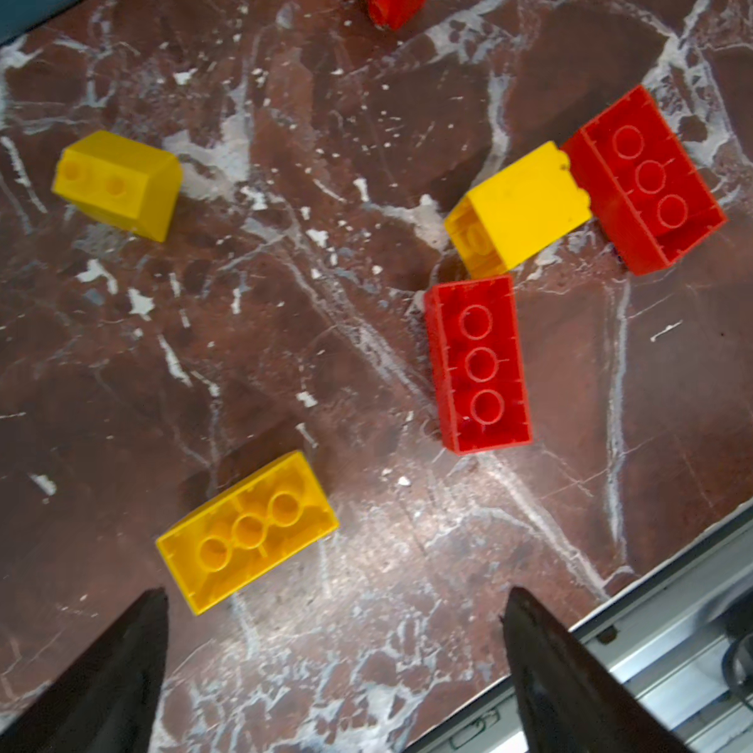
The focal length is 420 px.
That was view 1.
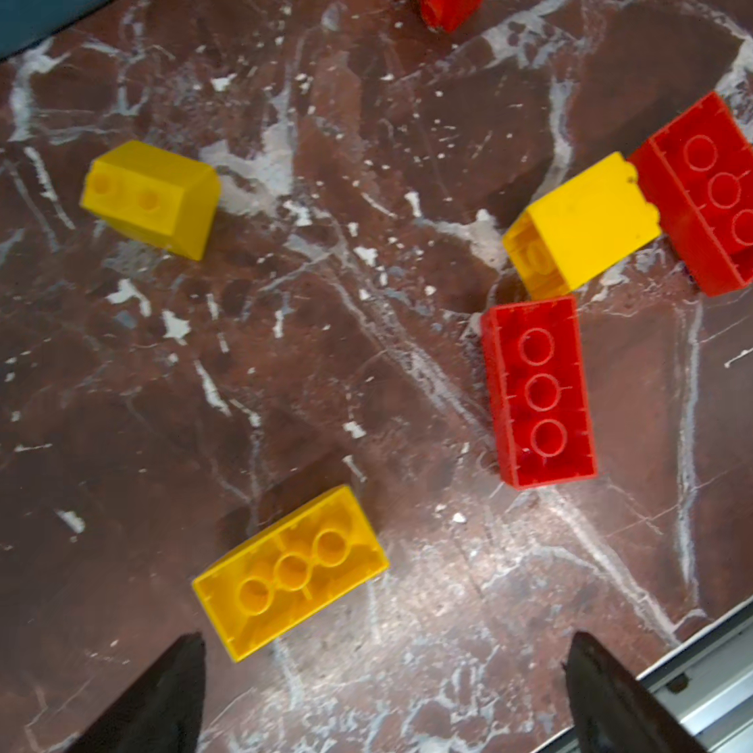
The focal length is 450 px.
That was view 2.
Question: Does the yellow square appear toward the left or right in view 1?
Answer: Right

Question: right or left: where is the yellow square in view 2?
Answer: Right

